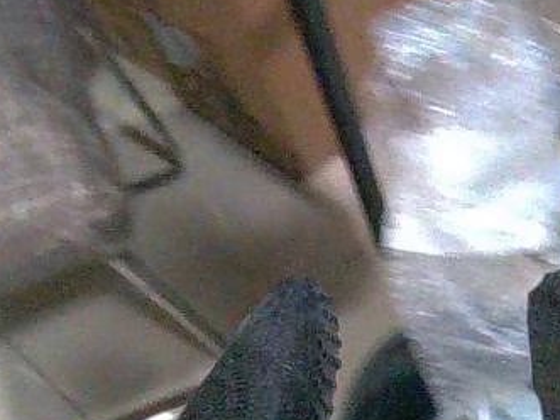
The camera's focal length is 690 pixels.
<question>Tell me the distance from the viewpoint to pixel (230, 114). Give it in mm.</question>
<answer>956 millimetres, roughly.</answer>
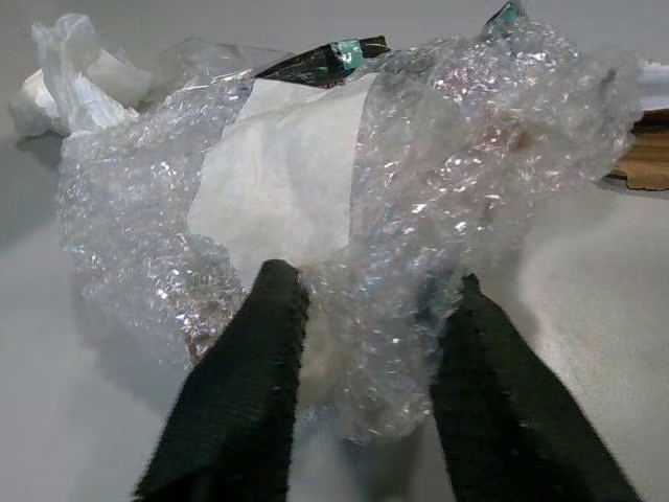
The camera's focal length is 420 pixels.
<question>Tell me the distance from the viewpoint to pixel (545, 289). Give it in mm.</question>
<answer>115 millimetres, roughly.</answer>
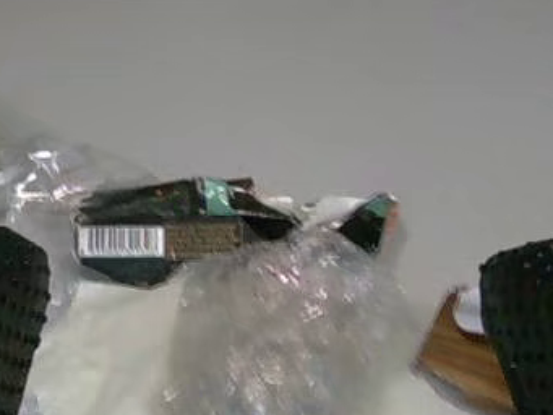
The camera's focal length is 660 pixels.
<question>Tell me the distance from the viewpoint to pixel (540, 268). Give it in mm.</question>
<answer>92 millimetres, roughly.</answer>
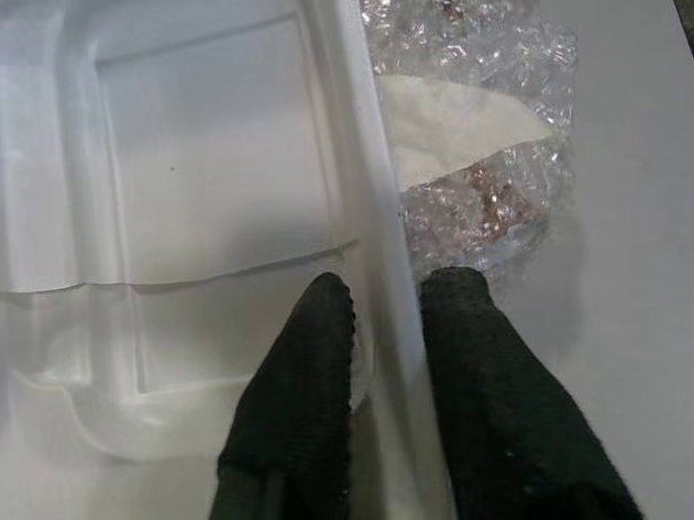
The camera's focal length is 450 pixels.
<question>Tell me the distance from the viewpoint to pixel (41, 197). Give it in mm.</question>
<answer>127 millimetres, roughly.</answer>
